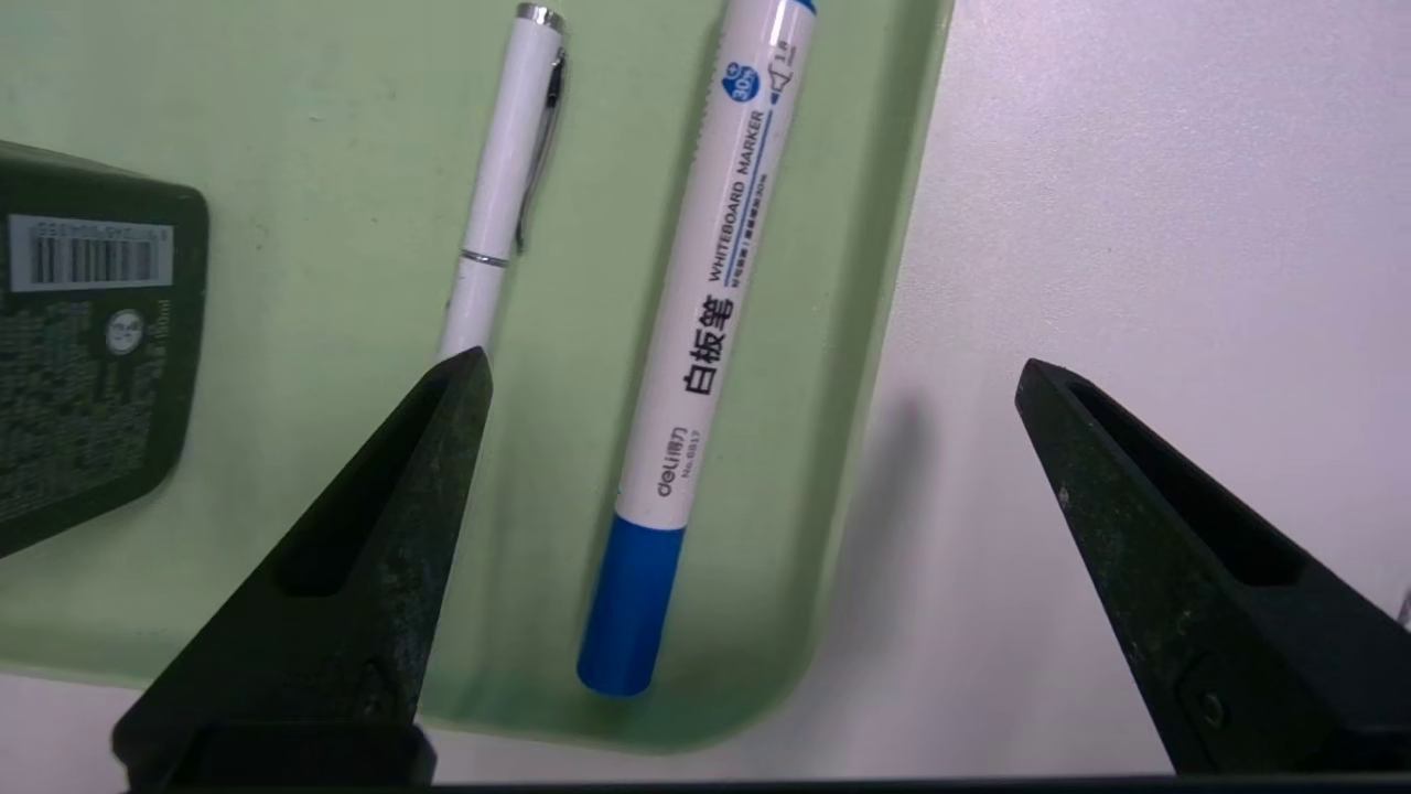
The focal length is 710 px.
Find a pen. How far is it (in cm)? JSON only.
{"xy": [766, 31], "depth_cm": 12.2}
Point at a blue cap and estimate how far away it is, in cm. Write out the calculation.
Position in the image: (614, 657)
Endpoints: (595, 599), (665, 616)
Span in the image = sqrt((665 - 595)^2 + (616 - 599)^2) = 72 px
Real span ≈ 1.5 cm
Distance = focal length * real span / span in the image = 710 * 1.5 / 72 = 14.8 cm
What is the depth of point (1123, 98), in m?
0.141
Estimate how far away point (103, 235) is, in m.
0.113
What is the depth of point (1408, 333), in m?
0.152
